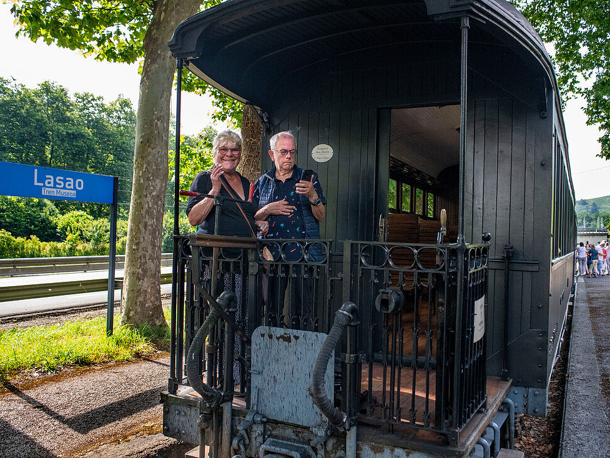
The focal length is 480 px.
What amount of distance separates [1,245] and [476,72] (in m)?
25.5

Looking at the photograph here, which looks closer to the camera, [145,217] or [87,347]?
[87,347]

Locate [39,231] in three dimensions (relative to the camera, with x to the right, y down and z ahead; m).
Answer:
(-17.57, 0.17, 32.55)

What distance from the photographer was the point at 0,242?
2398 centimetres

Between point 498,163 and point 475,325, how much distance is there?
1.89 meters

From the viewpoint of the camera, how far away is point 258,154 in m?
8.04

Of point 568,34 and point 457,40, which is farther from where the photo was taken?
point 568,34

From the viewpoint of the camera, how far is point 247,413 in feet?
10.4

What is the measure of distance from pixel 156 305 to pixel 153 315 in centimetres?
16

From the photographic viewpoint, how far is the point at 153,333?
296 inches

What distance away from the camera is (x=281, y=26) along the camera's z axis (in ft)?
13.7

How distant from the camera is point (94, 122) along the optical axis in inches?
1756

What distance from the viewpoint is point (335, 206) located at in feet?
16.9

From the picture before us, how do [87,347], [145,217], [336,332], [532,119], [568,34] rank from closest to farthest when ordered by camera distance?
[336,332] → [532,119] → [87,347] → [145,217] → [568,34]

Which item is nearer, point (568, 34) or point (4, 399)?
point (4, 399)

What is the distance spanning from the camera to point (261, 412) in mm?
3132

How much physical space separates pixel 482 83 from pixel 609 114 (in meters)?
10.2

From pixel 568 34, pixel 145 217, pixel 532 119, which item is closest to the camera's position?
pixel 532 119

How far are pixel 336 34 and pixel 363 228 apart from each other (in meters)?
1.89

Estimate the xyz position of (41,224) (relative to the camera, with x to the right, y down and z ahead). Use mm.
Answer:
(-17446, -331, 32542)

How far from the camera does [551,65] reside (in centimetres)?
405

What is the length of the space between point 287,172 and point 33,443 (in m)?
3.01

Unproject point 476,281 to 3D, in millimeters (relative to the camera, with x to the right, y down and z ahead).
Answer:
(1147, 350, 3188)
